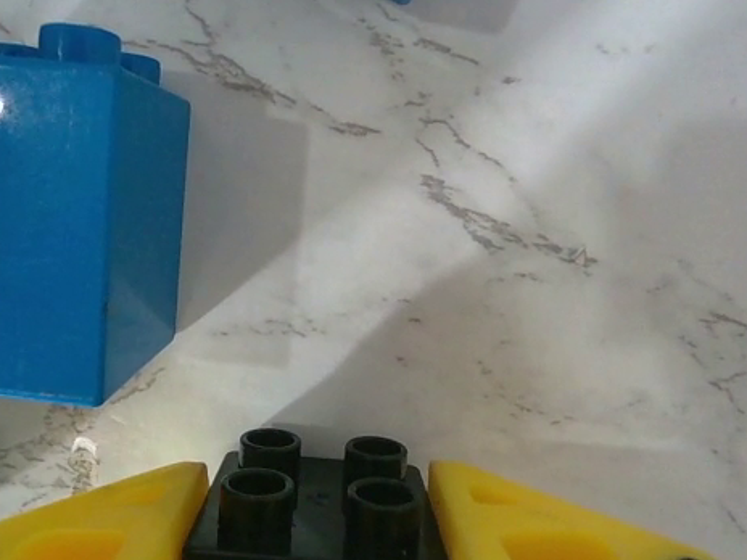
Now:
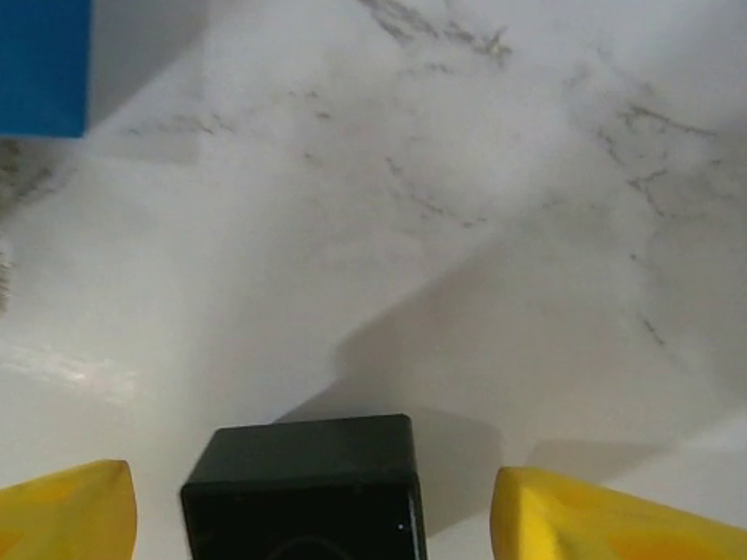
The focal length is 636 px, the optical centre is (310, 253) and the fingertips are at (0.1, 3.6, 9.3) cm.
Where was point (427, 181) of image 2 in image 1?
[516, 381]
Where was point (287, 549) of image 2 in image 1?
out of view
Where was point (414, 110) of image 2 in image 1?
[504, 315]
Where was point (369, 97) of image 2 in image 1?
[460, 303]
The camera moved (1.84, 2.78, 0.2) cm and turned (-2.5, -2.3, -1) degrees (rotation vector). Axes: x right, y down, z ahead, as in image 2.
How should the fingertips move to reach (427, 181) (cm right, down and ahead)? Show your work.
In image 1: (516, 381)
Lens distortion: small
With the camera's turn undone = (516, 381) rotated by (2.5, 2.3, 1) degrees = (541, 358)
Disparity in y = 358 − 181 = 177 px
Pixels from centre = 358 − 253 = 105 px
Depth = (focal length × move down − pixels from centre × move ahead) / disparity = (636 × 2.78 − 105 × 0.2) / 177 = (1768.08 − 21) / 177 = 1747.08 / 177 = 9.9 cm
Right of the camera = (x − centre x) × depth / focal length = (427 − 310) × 9.9 / 636 = 1.8 cm
Down from the camera = (y − centre y) × depth / focal length = (181 − 253) × 9.9 / 636 = -1.1 cm
From the fingertips = (right, down, depth) − fingertips = (1.8, -1.1, 9.9) − (0.1, 3.6, 9.3) = (1.7, -4.7, 0.6) cm
Would the fingertips close on that exact spot? no
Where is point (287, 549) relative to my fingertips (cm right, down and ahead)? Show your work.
In image 1: out of view, so can't triangulate
Estimated depth ≈ 8.5 cm
Right of the camera = (x − centre x) × depth / focal length = (287 − 310) × 8.5 / 636 = -0.3 cm
Down from the camera = (y − centre y) × depth / focal length = (549 − 253) × 8.5 / 636 = 4.0 cm
From the fingertips = (right, down, depth) − fingertips = (-0.3, 4.0, 8.5) − (0.1, 3.6, 9.3) = (-0.4, 0.4, -0.8) cm
Would the fingertips close on that exact spot? yes
